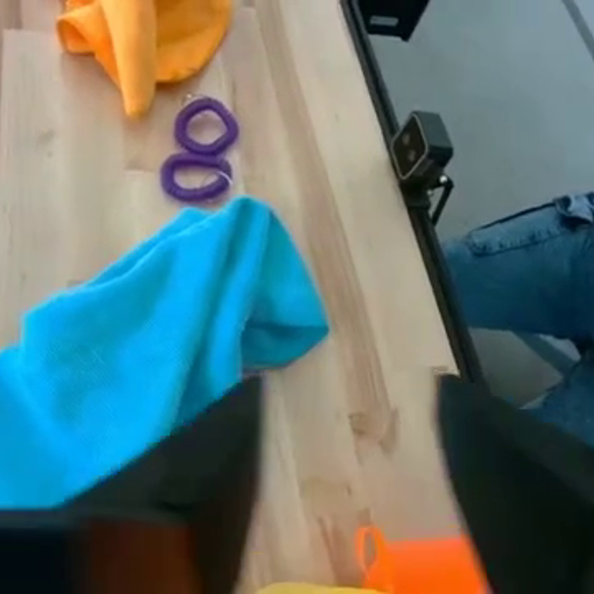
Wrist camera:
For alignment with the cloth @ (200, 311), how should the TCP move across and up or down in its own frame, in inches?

In the gripper frame, pointing the fingers straight at the cloth @ (200, 311) calls for a shift of 2.9 in to the left and 2.3 in down.

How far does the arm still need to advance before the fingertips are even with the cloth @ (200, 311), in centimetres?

The cloth @ (200, 311) is 20.4 cm ahead.

